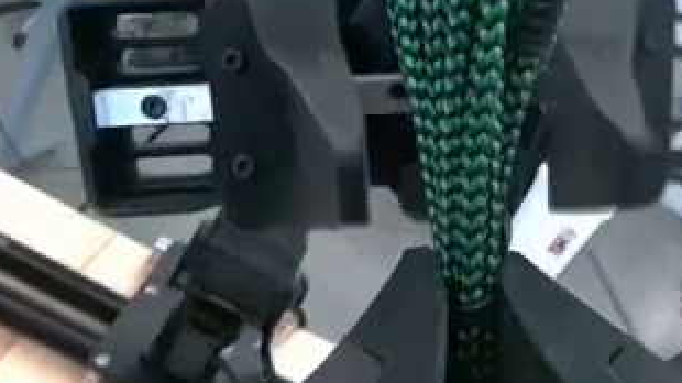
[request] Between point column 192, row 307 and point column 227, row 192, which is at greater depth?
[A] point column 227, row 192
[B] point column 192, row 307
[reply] [B]
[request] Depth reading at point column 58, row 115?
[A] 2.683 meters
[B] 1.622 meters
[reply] [A]
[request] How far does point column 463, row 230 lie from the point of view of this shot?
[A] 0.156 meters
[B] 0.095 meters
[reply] [B]
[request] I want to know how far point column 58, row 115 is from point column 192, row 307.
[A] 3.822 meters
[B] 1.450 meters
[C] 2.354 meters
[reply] [C]
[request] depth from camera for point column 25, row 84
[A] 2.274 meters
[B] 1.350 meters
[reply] [A]
